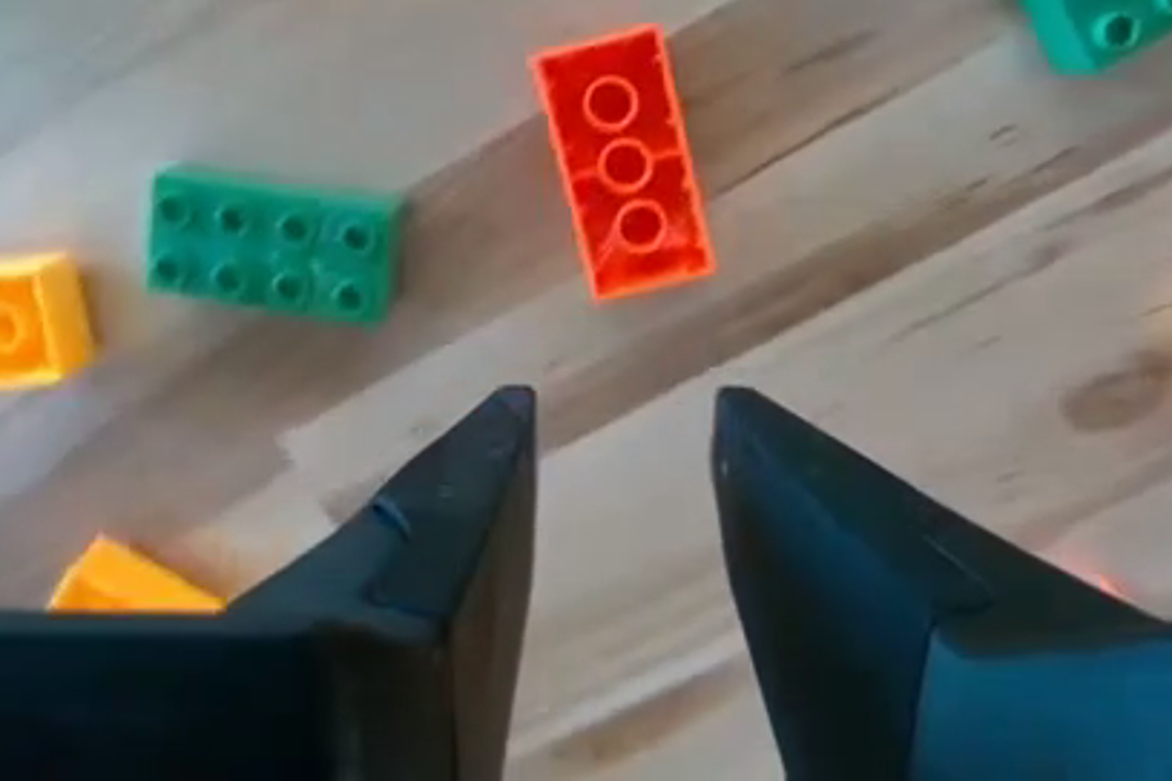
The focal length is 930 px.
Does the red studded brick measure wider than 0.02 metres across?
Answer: yes
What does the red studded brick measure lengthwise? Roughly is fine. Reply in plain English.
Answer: The estimated length of the red studded brick is 0.06 metres.
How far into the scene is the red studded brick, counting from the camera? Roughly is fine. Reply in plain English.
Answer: Along the camera's viewing axis, the red studded brick is 0.24 metres out.
